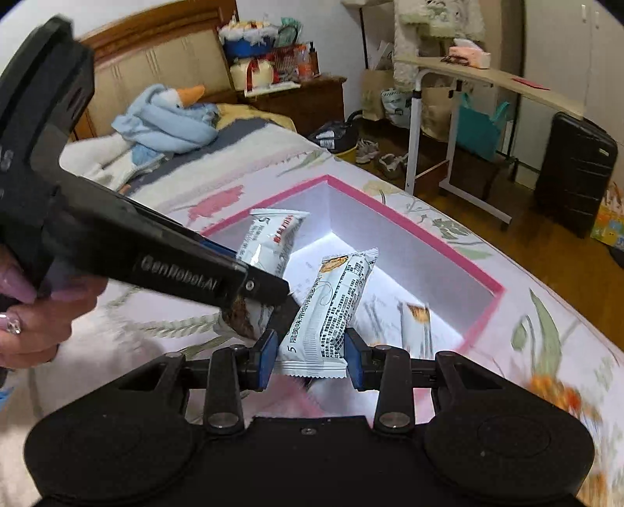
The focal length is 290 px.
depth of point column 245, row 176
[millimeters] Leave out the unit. 681
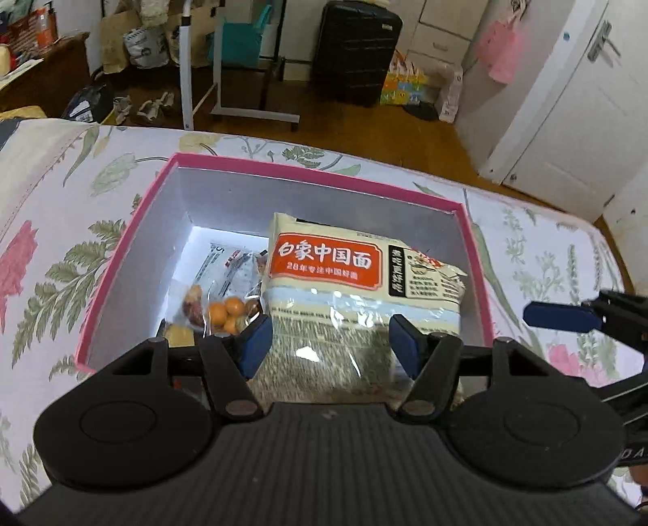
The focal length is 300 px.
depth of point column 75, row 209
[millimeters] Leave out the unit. 310
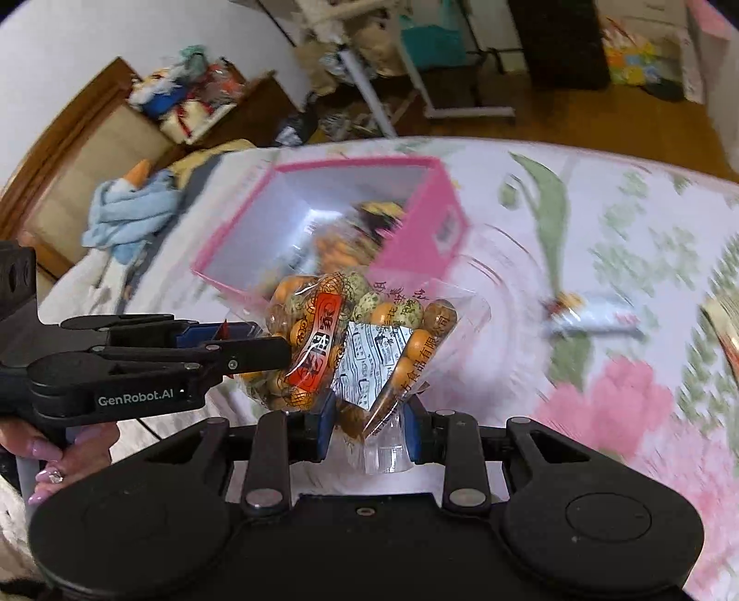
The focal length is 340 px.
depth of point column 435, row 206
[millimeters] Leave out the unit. 324
